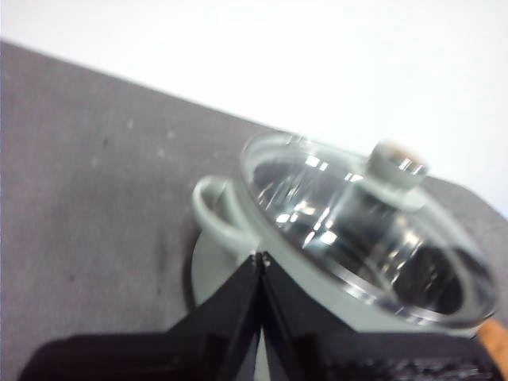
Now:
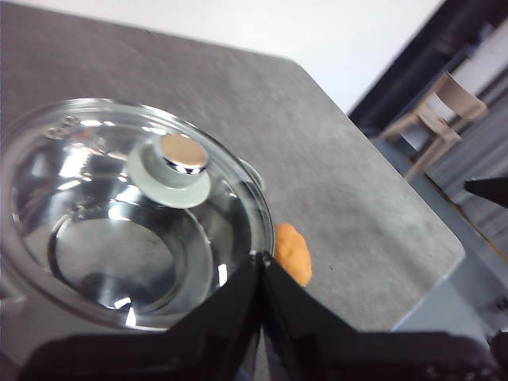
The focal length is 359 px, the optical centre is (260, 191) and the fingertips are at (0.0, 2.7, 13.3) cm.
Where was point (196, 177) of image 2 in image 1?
[416, 179]
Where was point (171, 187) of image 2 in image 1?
[391, 184]
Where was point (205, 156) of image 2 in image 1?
[425, 163]
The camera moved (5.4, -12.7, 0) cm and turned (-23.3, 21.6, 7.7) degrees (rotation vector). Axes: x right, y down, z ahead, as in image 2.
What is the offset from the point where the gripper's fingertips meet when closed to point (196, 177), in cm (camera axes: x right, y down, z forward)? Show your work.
Match in image 1: (416, 179)
Lens distortion: small
Without the rotation = (416, 179) rotated by (23.3, -21.6, -7.7) degrees = (266, 16)
Shift in y = 16 − 177 = -161 px
Pixels from centre = 16 − 191 = -175 px
Depth = (focal length × move down − pixels from centre × move ahead) / shift = (359 × (-12.7) − (-175) × 0) / (-161) = (-4559.3 − 0) / (-161) = -4559.3 / (-161) = 28.3 cm
Right of the camera = (x − centre x) × depth / focal length = (196 − 260) × 28.3 / 359 = -5.0 cm
Down from the camera = (y − centre y) × depth / focal length = (177 − 191) × 28.3 / 359 = -1.1 cm
From the fingertips = (right, down, depth) − fingertips = (-5.0, -1.1, 28.3) − (0.0, 2.7, 13.3) = (-5.0, -3.8, 15.0) cm
Between the fingers? no
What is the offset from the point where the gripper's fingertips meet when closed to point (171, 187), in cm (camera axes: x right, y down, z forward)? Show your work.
Match in image 1: (391, 184)
Lens distortion: small
Without the rotation = (391, 184) rotated by (23.3, -21.6, -7.7) degrees = (242, 23)
Shift in y = 23 − 187 = -164 px
Pixels from centre = 23 − 191 = -168 px
Depth = (focal length × move down − pixels from centre × move ahead) / shift = (359 × (-12.7) − (-168) × 0) / (-164) = (-4559.3 − 0) / (-164) = -4559.3 / (-164) = 27.8 cm
Right of the camera = (x − centre x) × depth / focal length = (171 − 260) × 27.8 / 359 = -6.9 cm
Down from the camera = (y − centre y) × depth / focal length = (187 − 191) × 27.8 / 359 = -0.3 cm
From the fingertips = (right, down, depth) − fingertips = (-6.9, -0.3, 27.8) − (0.0, 2.7, 13.3) = (-6.9, -3.0, 14.5) cm
Between the fingers? no
